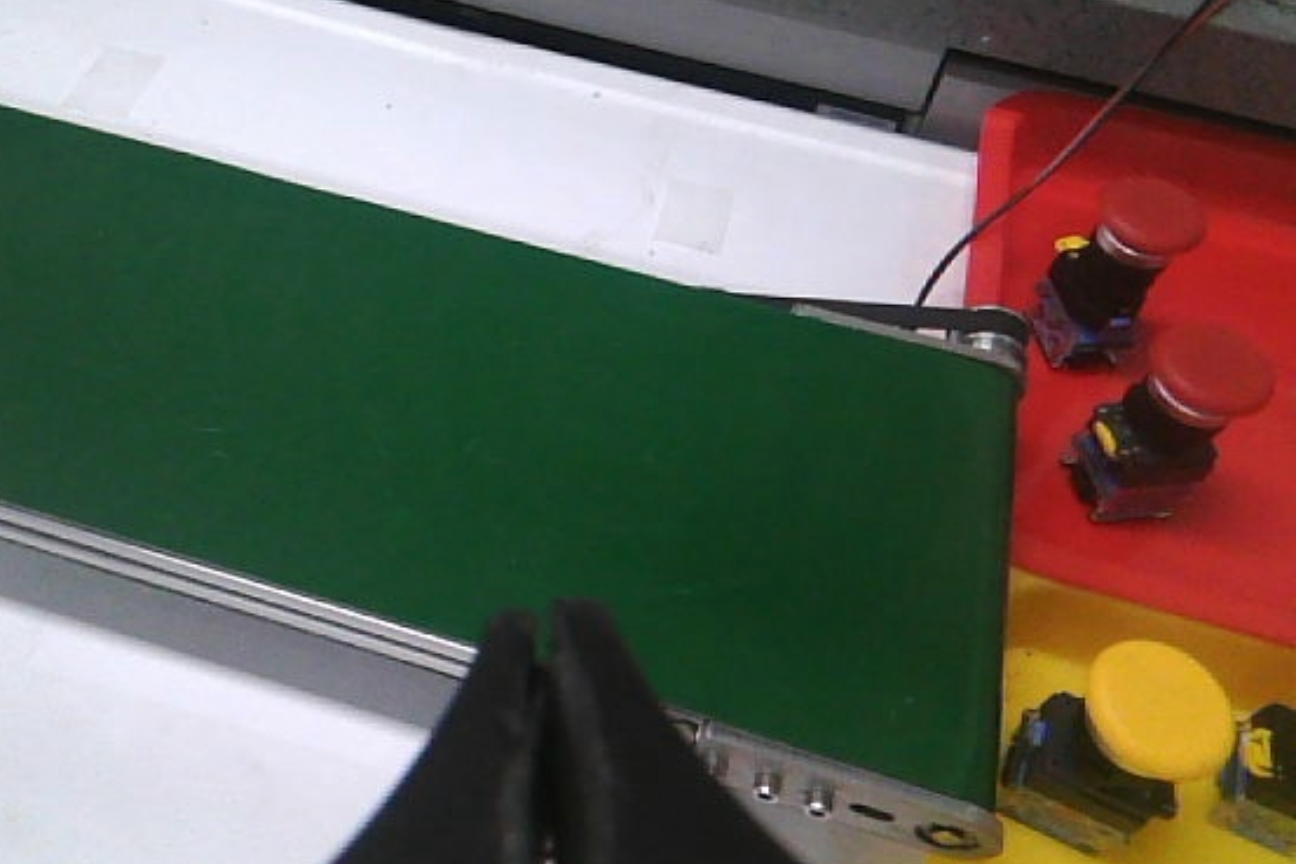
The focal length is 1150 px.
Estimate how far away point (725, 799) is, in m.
0.078
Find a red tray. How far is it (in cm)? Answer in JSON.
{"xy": [1215, 563], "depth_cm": 41.7}
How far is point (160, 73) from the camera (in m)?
0.552
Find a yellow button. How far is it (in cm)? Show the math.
Position in the image: (1158, 708)
Opposite edges: (1088, 711), (1231, 711)
Span in the image = 1231 - 1088 = 143 px
Physical span ≈ 3.7 cm
Distance = focal length × physical span / span in the image = 1150 × 3.7 / 143 = 29.8 cm
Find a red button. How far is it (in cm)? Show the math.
Position in the image: (1151, 216)
Opposite edges: (1102, 217), (1203, 217)
Span in the image = 1203 - 1102 = 101 px
Physical span ≈ 3.5 cm
Distance = focal length × physical span / span in the image = 1150 × 3.5 / 101 = 39.9 cm
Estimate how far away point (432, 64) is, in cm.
56.6
